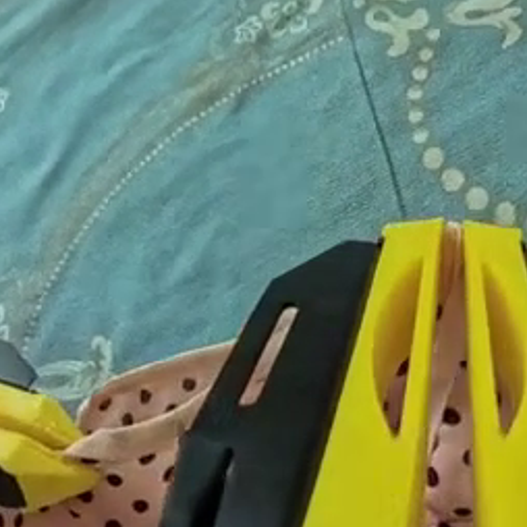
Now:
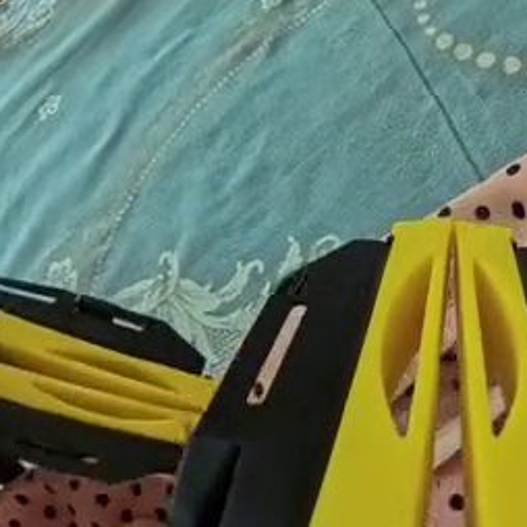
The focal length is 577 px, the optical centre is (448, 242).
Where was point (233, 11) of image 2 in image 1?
[201, 36]
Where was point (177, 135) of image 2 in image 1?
[122, 190]
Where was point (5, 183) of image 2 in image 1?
out of view
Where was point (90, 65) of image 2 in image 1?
[42, 58]
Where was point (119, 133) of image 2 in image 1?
[62, 164]
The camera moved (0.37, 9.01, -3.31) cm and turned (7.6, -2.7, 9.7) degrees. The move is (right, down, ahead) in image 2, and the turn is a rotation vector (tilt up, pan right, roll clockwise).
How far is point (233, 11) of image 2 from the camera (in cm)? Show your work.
Same point in image 1: (201, 36)
Lens distortion: too large to triangulate
Depth by eye ≈ 31.2 cm
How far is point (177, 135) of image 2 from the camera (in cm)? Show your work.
Same point in image 1: (122, 190)
Lens distortion: too large to triangulate
Depth by eye ≈ 28.4 cm
